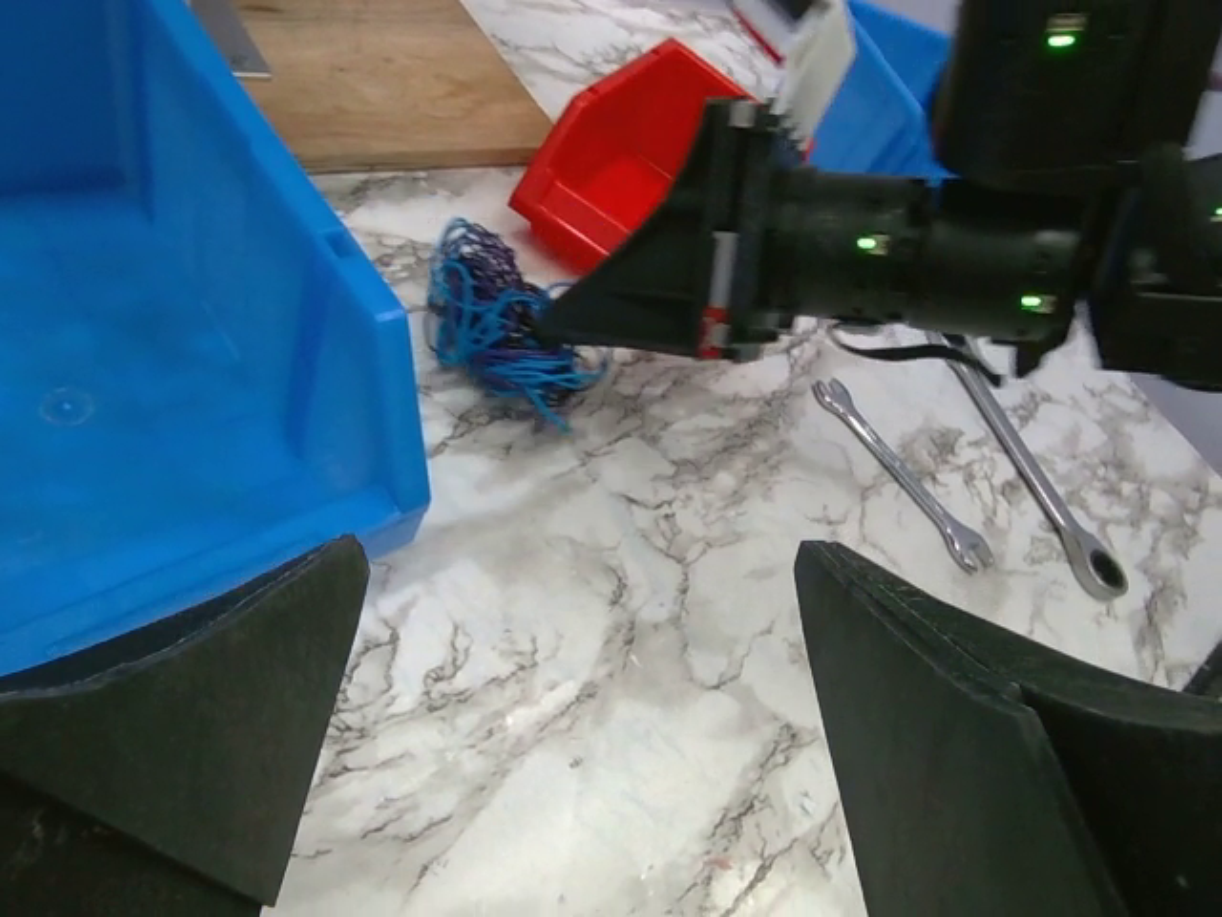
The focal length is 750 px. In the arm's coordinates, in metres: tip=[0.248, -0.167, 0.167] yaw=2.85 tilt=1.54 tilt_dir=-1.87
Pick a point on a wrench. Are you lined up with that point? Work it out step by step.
Wrench: at (965, 543)
Spot straight below the gripper: (427, 767)
Error right in the image ~ 0.297 m
Error up in the image ~ 0.161 m
Image right, in the arm's axes = (cos(yaw), sin(yaw)) = (cos(2.85), sin(2.85)) = (-0.958, 0.287)
Image up, in the arm's axes = (-sin(yaw), cos(yaw)) = (-0.287, -0.958)
Move = error right * image right + error up * image up = 0.297 * (-0.958, 0.287) + 0.161 * (-0.287, -0.958) = (-0.331, -0.069) m
New position = tip + move = (0.248, -0.167) + (-0.331, -0.069) = (-0.083, -0.236) m
Length of the move = sqrt((-0.331)**2 + (-0.069)**2) = 0.338 m
Lined up (within 0.02 m)? 0.338 >= 0.02, so no
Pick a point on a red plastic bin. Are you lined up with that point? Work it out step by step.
Red plastic bin: at (613, 153)
Spot straight below the gripper: (427, 767)
Error right in the image ~ 0.057 m
Error up in the image ~ 0.395 m
Image right, in the arm's axes = (cos(yaw), sin(yaw)) = (cos(2.85), sin(2.85)) = (-0.958, 0.287)
Image up, in the arm's axes = (-sin(yaw), cos(yaw)) = (-0.287, -0.958)
Move = error right * image right + error up * image up = 0.057 * (-0.958, 0.287) + 0.395 * (-0.287, -0.958) = (-0.168, -0.362) m
New position = tip + move = (0.248, -0.167) + (-0.168, -0.362) = (0.080, -0.529) m
Length of the move = sqrt((-0.168)**2 + (-0.362)**2) = 0.399 m
Lined up (within 0.02 m)? 0.399 >= 0.02, so no
